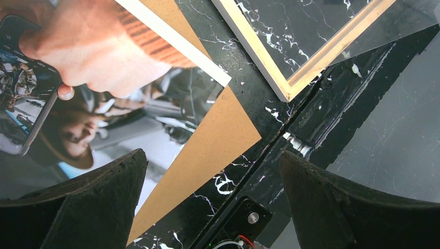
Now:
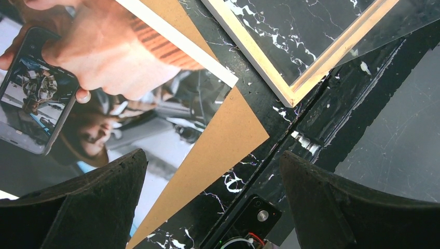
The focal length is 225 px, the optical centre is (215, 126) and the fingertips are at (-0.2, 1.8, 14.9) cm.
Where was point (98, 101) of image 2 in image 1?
[83, 99]
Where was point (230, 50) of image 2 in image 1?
[223, 48]
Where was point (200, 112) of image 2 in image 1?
[191, 112]
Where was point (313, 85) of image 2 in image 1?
[307, 82]
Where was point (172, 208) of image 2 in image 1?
[160, 211]
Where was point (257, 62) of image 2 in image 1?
[255, 53]
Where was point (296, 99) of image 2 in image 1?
[292, 94]
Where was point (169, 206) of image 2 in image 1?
[157, 209]
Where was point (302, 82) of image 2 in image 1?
[299, 77]
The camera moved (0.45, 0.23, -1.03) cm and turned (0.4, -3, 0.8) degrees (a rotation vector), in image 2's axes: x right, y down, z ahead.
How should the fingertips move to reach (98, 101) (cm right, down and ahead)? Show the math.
Match in image 1: (83, 99)
Lens distortion: small
With the camera's turn undone = (83, 99) rotated by (-0.4, 3, -0.8) degrees = (98, 103)
Parallax in y = 103 - 101 = 2 px, too small to triangulate
Estimated depth ~ 27.5 cm
Right of the camera = (x - centre x) * depth / focal length = (98 - 215) * 27.5 / 225 = -14.3 cm
Down from the camera = (y - centre y) * depth / focal length = (101 - 126) * 27.5 / 225 = -3.1 cm
Offset = (right, down, depth) - fingertips = (-14.3, -3.1, 27.5) - (-0.2, 1.8, 14.9) = (-14.1, -4.9, 12.6) cm
Between the fingers? no
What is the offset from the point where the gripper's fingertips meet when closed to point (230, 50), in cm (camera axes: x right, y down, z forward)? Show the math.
Match in image 1: (223, 48)
Lens distortion: small
With the camera's turn undone = (223, 48) rotated by (-0.4, 3, -0.8) degrees = (234, 49)
Parallax in x = 234 - 230 = 4 px, too small to triangulate
Estimated depth ~ 30.8 cm
Right of the camera = (x - centre x) * depth / focal length = (230 - 215) * 30.8 / 225 = 2.1 cm
Down from the camera = (y - centre y) * depth / focal length = (50 - 126) * 30.8 / 225 = -10.4 cm
Offset = (right, down, depth) - fingertips = (2.1, -10.4, 30.8) - (-0.2, 1.8, 14.9) = (2.3, -12.2, 15.9) cm
Between the fingers? no
